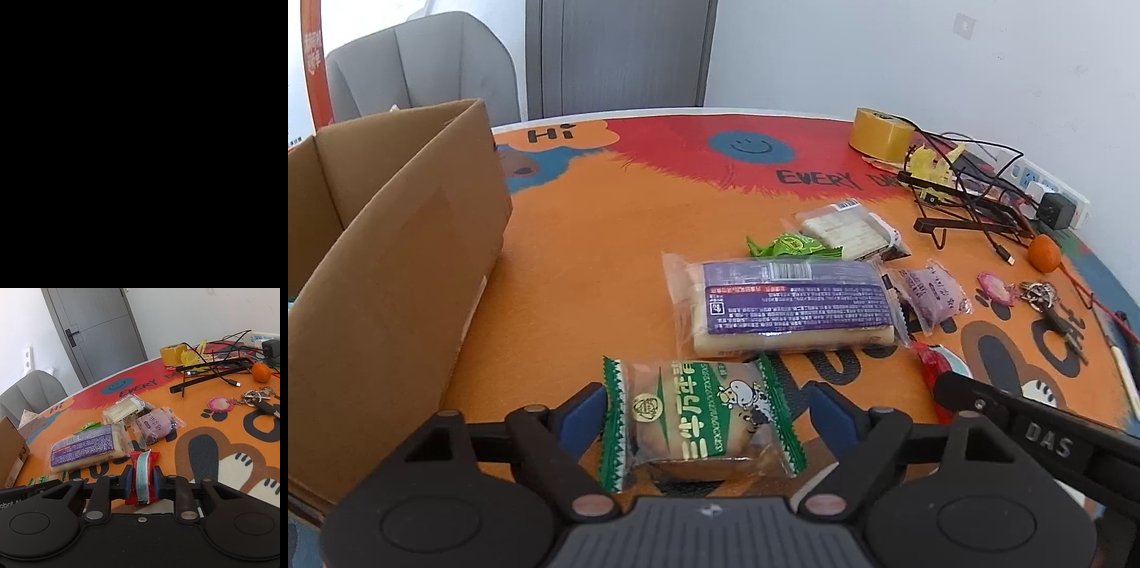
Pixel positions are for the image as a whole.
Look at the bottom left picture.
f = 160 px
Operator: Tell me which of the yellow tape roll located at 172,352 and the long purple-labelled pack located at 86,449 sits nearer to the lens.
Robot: the long purple-labelled pack
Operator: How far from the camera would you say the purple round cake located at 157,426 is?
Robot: ~19.9 cm
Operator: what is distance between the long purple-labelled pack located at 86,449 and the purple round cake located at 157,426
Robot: ~9.4 cm
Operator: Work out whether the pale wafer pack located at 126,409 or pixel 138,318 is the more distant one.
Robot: pixel 138,318
